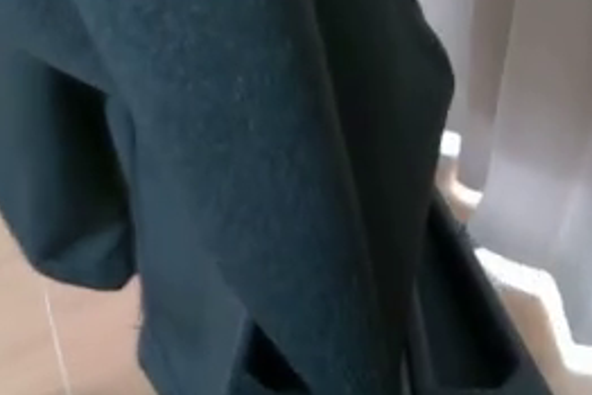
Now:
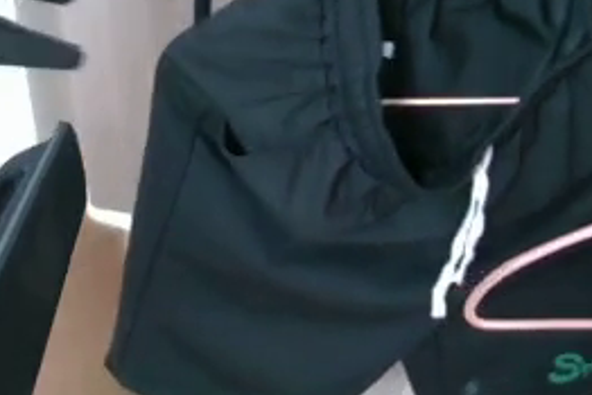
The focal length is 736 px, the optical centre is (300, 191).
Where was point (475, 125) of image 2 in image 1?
out of view
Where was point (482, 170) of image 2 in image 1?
out of view
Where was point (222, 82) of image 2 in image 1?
out of view
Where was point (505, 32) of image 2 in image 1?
out of view
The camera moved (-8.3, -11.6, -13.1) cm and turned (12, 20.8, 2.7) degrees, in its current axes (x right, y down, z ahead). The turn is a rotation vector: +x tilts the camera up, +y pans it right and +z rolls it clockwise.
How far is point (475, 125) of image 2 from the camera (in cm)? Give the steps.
In image 1: out of view, so can't triangulate
Estimated depth ≈ 58.3 cm
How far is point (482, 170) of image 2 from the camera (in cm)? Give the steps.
In image 1: out of view, so can't triangulate
Estimated depth ≈ 55.6 cm
